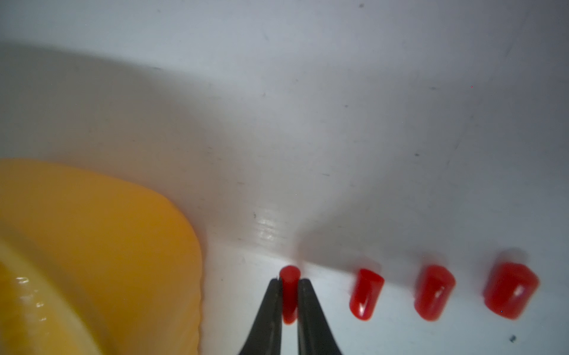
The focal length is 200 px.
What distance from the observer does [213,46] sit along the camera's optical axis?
0.09 meters

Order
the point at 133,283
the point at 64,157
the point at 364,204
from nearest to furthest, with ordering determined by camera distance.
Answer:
the point at 133,283 → the point at 364,204 → the point at 64,157

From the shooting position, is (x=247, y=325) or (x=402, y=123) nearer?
(x=402, y=123)

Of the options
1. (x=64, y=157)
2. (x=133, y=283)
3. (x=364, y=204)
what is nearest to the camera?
(x=133, y=283)

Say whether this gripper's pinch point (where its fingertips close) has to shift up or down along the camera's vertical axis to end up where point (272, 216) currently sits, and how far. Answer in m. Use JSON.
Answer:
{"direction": "up", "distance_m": 0.031}

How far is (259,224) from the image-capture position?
0.355 feet

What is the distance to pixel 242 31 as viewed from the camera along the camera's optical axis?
0.09 metres

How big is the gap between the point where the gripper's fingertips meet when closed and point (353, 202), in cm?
5.1

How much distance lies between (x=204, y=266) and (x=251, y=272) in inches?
1.17

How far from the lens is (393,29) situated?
0.253ft

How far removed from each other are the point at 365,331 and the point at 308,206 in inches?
3.08

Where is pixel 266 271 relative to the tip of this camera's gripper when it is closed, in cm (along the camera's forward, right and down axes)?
(2.0, -1.1, 0.0)

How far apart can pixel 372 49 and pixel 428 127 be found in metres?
0.04

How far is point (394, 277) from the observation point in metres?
0.10

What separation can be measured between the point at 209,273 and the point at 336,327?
0.08 m

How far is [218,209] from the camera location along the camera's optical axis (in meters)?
0.11

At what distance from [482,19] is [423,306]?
0.12 meters

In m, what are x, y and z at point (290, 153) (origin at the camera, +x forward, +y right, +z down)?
(0.095, 0.003, -0.010)

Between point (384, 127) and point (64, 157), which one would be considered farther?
point (64, 157)

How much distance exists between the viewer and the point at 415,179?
90 millimetres

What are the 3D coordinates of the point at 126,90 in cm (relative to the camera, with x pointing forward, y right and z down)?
(10.0, -7.9, -4.1)

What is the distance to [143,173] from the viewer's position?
111 mm

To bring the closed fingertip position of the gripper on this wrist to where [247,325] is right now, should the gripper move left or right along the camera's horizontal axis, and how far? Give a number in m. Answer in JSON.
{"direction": "left", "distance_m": 0.023}

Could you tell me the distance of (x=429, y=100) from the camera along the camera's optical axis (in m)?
0.08

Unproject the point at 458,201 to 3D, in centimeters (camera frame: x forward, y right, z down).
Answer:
(8.9, 7.8, 1.0)

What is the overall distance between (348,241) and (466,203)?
5.4 centimetres

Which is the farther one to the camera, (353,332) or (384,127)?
(353,332)
